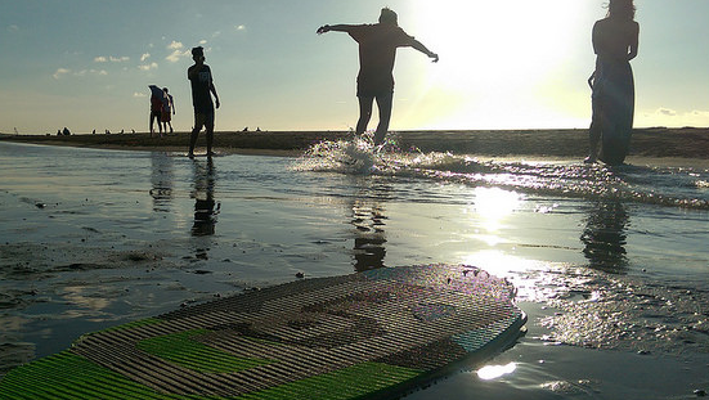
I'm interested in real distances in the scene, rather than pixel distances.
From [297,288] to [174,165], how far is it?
9987mm

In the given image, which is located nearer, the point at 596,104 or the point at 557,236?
the point at 557,236

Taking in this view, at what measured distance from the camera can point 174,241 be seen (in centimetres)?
379

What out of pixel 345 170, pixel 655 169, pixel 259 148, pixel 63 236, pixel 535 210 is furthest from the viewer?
pixel 259 148

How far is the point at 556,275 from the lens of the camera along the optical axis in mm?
3068

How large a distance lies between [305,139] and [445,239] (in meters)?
19.2

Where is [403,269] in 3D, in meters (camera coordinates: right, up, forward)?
(0.23, -0.34, 3.03)

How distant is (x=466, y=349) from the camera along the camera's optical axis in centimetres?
195

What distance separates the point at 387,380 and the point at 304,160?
43.7 ft

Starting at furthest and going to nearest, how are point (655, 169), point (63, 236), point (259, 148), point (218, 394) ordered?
1. point (259, 148)
2. point (655, 169)
3. point (63, 236)
4. point (218, 394)

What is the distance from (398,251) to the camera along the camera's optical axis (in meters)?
3.69

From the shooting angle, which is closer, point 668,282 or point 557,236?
point 668,282

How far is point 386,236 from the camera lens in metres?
4.23

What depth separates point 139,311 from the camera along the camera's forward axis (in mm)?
2290

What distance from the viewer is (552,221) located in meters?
5.09

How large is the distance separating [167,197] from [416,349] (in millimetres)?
4861

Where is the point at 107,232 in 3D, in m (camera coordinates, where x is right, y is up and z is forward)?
(-1.69, -0.22, 4.04)

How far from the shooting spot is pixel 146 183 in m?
7.89

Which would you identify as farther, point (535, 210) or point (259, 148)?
point (259, 148)

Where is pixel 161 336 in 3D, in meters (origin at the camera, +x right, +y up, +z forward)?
(-0.63, -0.44, 1.94)

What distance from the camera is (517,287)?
9.28 feet

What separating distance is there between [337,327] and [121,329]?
0.73 metres

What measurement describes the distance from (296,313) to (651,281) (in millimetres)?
1754
